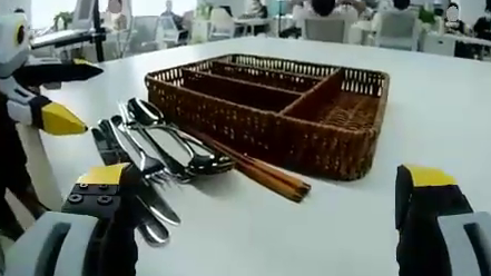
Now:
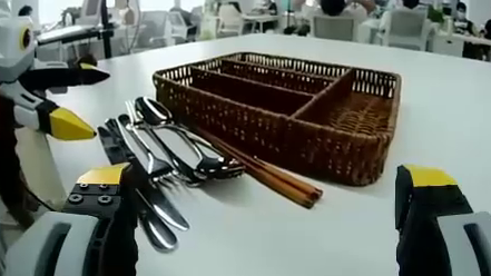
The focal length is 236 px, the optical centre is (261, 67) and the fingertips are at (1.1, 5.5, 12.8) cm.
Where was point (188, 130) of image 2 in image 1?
[179, 129]
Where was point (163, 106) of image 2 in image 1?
[154, 107]
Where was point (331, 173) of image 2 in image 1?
[319, 168]
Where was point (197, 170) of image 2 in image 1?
[188, 167]
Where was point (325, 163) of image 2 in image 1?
[313, 158]
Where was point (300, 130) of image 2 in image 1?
[288, 127]
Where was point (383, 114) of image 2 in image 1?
[371, 111]
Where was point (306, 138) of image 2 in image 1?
[294, 135]
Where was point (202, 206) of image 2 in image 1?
[193, 201]
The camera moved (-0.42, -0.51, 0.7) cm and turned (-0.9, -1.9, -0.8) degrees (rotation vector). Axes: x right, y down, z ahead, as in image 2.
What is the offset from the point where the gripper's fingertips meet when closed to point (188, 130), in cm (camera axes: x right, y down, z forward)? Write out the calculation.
Same point in image 1: (179, 129)
Lens distortion: small
Without the rotation = (179, 129) rotated by (0.9, 1.9, 0.8) degrees = (187, 123)
Parallax in y = 123 − 130 = -7 px, too small to triangulate
Depth ≈ 29.3 cm
Right of the camera ≈ -9.6 cm
Down from the camera ≈ 8.3 cm
From the fingertips = (right, down, depth) − fingertips = (-9.6, 8.3, 29.3) − (1.1, 5.5, 12.8) = (-10.7, 2.8, 16.5) cm
Between the fingers? no
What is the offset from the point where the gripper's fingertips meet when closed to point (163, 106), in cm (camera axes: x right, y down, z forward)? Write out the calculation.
Same point in image 1: (154, 107)
Lens distortion: too large to triangulate
Depth ≈ 32.5 cm
Right of the camera ≈ -14.5 cm
Down from the camera ≈ 5.7 cm
From the fingertips = (right, down, depth) − fingertips = (-14.5, 5.7, 32.5) − (1.1, 5.5, 12.8) = (-15.6, 0.2, 19.7) cm
Between the fingers? no
